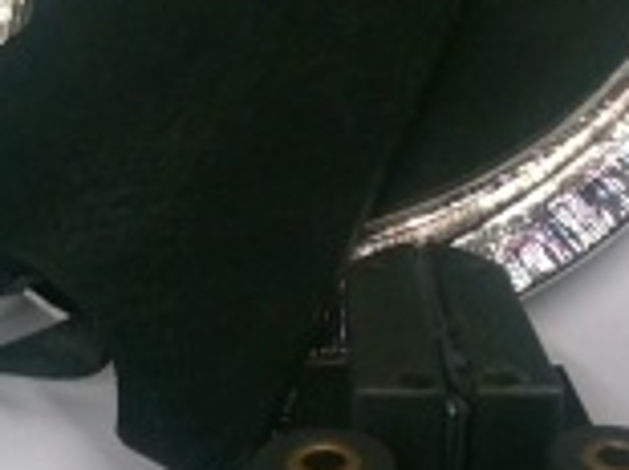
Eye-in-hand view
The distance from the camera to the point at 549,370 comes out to 7.6 centimeters.
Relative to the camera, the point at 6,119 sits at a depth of 11.5 centimeters.
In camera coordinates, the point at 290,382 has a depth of 9.3 centimeters.
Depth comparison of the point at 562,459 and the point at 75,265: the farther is the point at 75,265.
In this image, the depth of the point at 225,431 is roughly 8.9 centimeters.
